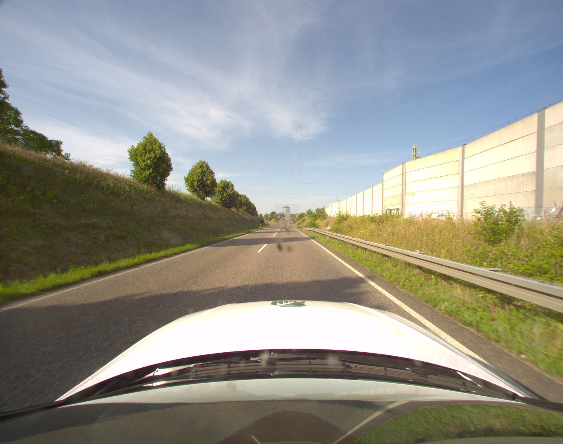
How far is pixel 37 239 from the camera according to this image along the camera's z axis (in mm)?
8323

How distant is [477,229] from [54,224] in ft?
56.4

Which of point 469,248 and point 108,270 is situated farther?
point 469,248

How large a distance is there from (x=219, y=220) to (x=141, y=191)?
553 inches

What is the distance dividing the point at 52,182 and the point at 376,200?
35.4 meters

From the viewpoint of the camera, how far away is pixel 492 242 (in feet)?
20.9

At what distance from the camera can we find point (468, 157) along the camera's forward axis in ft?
50.3

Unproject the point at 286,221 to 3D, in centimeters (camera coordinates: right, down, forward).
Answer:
(12, 9, 4217)

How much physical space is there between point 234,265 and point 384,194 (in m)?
22.9

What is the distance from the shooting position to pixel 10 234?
304 inches

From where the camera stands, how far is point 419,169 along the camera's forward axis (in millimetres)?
19171

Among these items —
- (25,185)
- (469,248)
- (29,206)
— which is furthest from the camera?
(25,185)

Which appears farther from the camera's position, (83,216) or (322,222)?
(322,222)

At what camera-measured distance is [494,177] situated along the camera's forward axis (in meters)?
13.3

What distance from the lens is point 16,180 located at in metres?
10.2

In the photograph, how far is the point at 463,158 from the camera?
15.8 m

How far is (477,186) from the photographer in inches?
572

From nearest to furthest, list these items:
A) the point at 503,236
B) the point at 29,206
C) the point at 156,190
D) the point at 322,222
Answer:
the point at 503,236 → the point at 29,206 → the point at 156,190 → the point at 322,222

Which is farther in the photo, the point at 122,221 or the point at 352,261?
the point at 122,221

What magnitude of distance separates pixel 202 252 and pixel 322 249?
6196mm

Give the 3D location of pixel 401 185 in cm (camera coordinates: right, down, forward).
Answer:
(1168, -354, 2109)

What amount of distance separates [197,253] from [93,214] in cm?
717

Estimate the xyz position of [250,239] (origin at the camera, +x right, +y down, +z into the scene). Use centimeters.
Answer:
(-303, 164, 1822)
